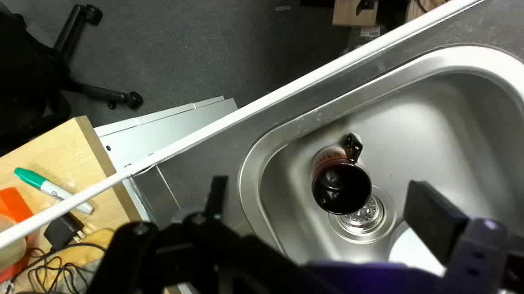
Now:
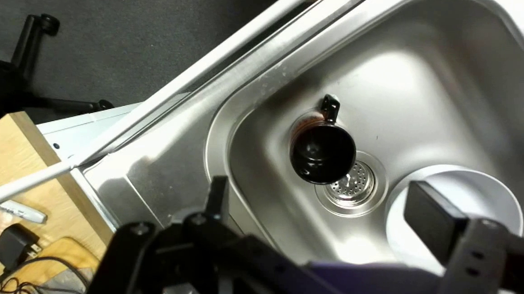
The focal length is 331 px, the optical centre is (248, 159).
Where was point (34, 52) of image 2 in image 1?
[75, 38]
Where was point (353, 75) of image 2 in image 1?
[377, 119]
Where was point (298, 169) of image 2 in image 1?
[318, 198]
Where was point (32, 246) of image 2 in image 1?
[78, 232]
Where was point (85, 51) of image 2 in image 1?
[123, 43]
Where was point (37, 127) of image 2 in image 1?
[95, 130]
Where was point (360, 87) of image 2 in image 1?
[382, 130]
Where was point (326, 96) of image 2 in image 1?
[350, 134]
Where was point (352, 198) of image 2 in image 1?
[361, 225]
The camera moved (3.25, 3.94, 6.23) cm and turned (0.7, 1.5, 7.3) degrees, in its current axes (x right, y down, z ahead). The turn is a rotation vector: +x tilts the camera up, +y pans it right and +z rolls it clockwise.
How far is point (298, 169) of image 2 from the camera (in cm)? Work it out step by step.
Same point in image 1: (318, 198)
Lens distortion: small
Corrected for the turn = (318, 198) rotated by (-0.7, -1.5, -7.3) degrees = (314, 193)
Disparity in y = 193 - 169 = 24 px
Pixels from centre = 193 - 159 = 34 px
Depth = (focal length * move down - pixels from centre * move ahead) / disparity = (331 * 3.94 - 34 * 6.23) / 24 = (1304.14 - 211.82) / 24 = 1092.32 / 24 = 45.5 cm
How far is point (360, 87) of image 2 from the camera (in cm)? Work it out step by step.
Same point in image 1: (382, 130)
Lens distortion: small
Corrected for the turn = (382, 130) rotated by (-0.7, -1.5, -7.3) degrees = (367, 118)
Disparity in y = 118 - 87 = 31 px
Pixels from centre = 118 - 159 = -41 px
Depth = (focal length * move down - pixels from centre * move ahead) / disparity = (331 * 3.94 - (-41) * 6.23) / 31 = (1304.14 - (-255.43)) / 31 = 1559.57 / 31 = 50.3 cm
